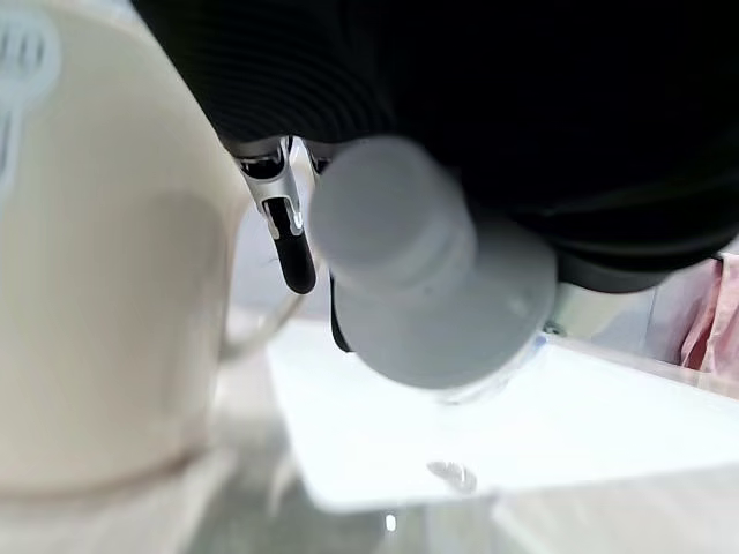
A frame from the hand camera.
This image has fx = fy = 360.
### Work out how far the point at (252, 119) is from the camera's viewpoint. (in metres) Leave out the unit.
0.069

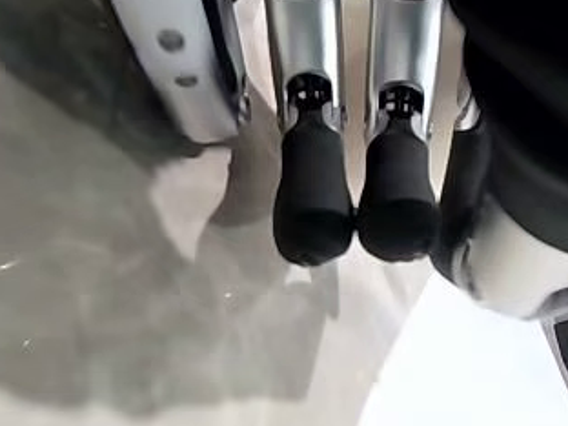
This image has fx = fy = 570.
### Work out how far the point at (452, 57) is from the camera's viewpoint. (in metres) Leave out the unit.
0.156

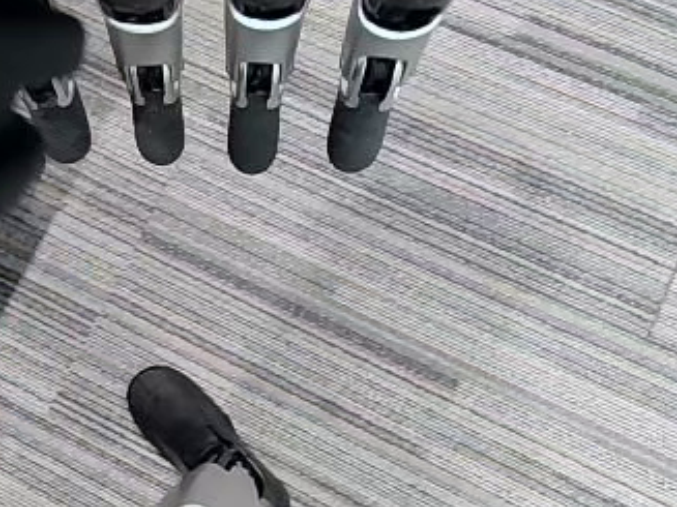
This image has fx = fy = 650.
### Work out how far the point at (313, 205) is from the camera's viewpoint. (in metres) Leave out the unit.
0.634

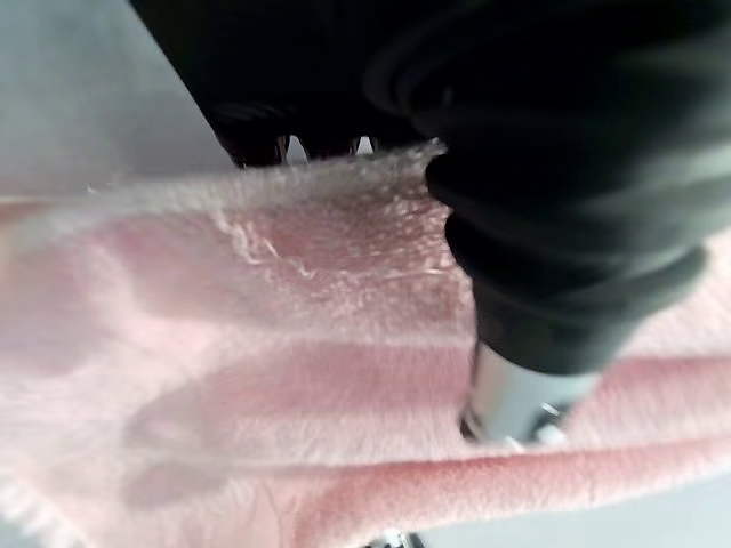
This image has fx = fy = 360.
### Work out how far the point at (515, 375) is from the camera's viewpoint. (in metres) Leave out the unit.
0.109

